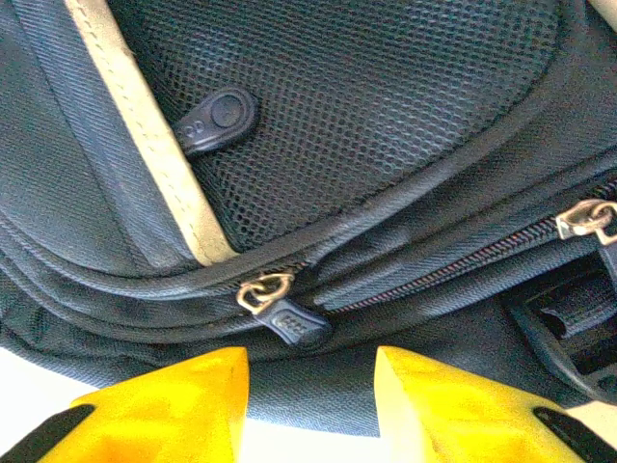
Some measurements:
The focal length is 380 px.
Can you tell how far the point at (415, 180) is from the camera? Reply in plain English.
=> The distance between the lens and the point at (415, 180) is 8.6 centimeters.
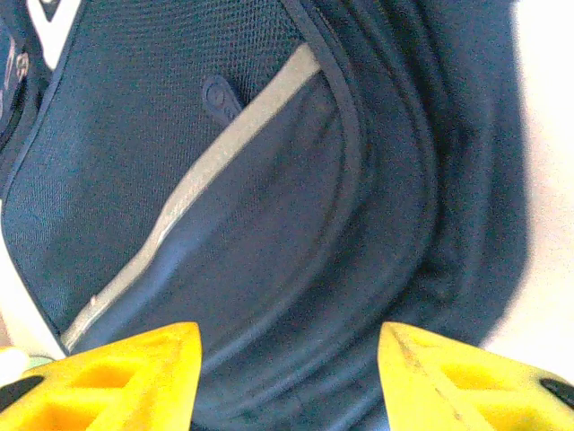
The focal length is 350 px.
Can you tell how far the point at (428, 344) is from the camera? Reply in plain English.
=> The distance between the lens and the point at (428, 344) is 7.9 centimeters.
